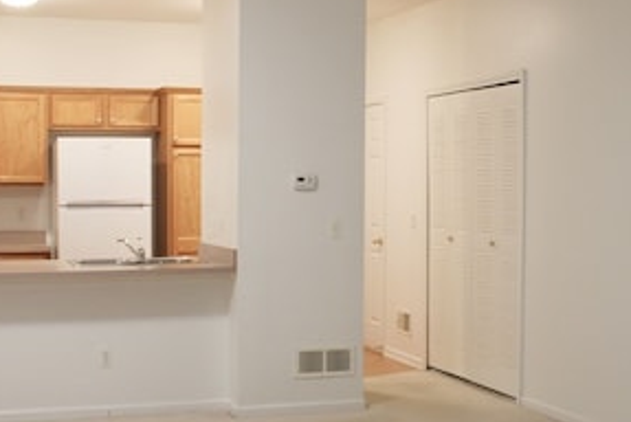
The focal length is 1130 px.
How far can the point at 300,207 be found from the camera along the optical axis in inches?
259

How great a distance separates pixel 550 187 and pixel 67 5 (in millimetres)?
3951

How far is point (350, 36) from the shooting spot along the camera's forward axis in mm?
6642

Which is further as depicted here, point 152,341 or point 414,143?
point 414,143

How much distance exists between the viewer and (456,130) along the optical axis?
297 inches

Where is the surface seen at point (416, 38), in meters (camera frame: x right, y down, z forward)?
(0.73, -1.24, 8.10)

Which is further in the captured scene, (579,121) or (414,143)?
(414,143)

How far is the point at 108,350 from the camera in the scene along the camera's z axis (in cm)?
665

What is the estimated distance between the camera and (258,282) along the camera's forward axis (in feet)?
21.5

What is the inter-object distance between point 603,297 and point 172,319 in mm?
2517

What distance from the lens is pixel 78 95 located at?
8760 mm

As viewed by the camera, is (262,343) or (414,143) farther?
(414,143)

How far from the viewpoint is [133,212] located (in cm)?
853

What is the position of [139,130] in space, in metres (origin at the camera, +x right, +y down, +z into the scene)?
(-1.36, -0.62, 8.83)

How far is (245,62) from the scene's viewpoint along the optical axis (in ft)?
21.1

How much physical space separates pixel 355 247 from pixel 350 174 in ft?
1.42

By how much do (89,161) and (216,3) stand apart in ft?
6.94

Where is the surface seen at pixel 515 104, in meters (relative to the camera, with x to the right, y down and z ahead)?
(1.21, -0.65, 6.79)

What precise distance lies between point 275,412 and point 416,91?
2725mm

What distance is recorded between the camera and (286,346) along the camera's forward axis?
6606 millimetres

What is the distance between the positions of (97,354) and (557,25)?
3250 mm
